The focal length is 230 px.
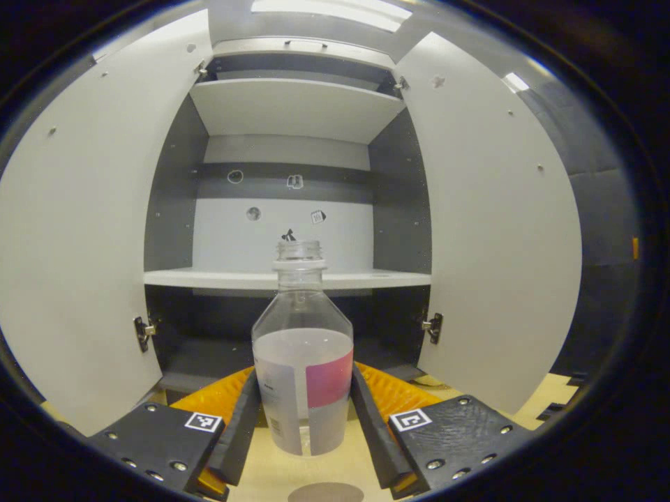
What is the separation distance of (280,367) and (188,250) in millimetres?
505

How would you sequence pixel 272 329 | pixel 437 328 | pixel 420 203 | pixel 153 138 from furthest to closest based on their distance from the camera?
pixel 420 203, pixel 437 328, pixel 153 138, pixel 272 329

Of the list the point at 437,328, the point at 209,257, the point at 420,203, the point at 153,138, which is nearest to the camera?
the point at 153,138

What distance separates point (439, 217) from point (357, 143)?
44.3 cm

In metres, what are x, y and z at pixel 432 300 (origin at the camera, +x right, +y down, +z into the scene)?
(0.178, 0.098, 0.367)

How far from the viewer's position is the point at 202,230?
0.510 meters

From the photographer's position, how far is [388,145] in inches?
21.03

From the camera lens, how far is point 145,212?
23.5 centimetres

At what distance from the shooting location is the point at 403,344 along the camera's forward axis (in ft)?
1.395

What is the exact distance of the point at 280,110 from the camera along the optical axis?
1.483ft

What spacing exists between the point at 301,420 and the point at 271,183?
1.958ft

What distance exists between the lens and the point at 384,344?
1.558 ft

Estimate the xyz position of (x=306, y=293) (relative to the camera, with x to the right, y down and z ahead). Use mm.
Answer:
(-14, 25, 112)

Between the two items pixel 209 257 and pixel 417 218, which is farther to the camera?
pixel 209 257

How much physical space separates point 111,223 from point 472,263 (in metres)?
0.478

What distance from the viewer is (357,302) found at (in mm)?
581

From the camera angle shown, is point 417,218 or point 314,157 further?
point 314,157

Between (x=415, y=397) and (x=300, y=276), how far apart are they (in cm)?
10.0

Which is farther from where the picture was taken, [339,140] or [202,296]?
[339,140]

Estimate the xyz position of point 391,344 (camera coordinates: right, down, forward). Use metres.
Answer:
(0.140, 0.245, 0.474)

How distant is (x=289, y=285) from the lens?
0.111m

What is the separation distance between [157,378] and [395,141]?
0.755 meters

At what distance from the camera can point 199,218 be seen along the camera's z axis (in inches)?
20.00
